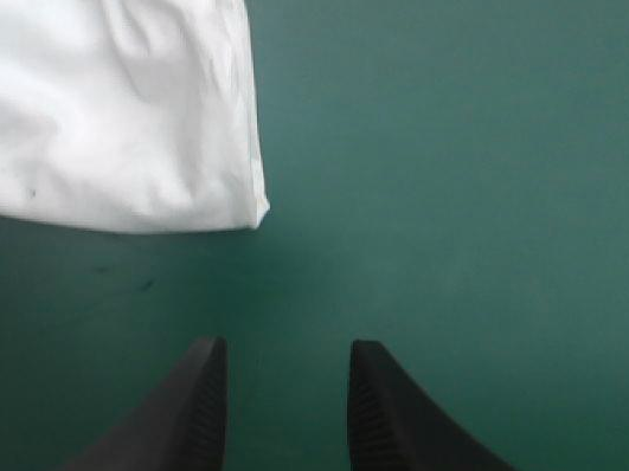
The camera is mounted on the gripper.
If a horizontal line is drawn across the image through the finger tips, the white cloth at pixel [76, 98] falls above it.
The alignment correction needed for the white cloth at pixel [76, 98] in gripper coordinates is 81 millimeters to the left and 40 millimeters up.
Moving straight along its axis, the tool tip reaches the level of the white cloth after 127 millimeters.
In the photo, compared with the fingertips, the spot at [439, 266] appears higher.
